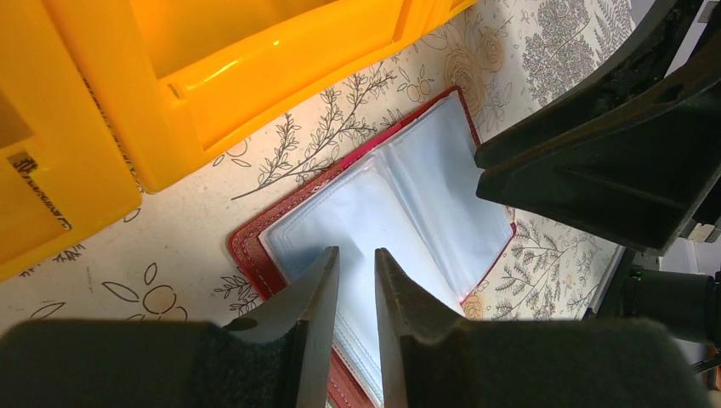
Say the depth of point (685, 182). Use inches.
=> Around 5.6 in.
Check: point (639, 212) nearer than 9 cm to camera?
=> No
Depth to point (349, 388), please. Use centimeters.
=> Roughly 15.5 cm.
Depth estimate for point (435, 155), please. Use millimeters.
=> It's about 198 mm away.
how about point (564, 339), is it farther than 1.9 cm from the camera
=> Yes
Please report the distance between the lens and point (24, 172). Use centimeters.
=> Somewhere near 6.4 cm.
